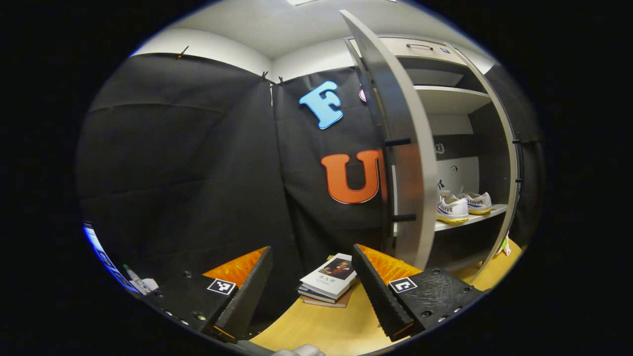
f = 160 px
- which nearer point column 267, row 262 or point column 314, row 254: Point column 267, row 262.
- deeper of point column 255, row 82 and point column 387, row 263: Point column 255, row 82.
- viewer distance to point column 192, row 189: 49 cm.
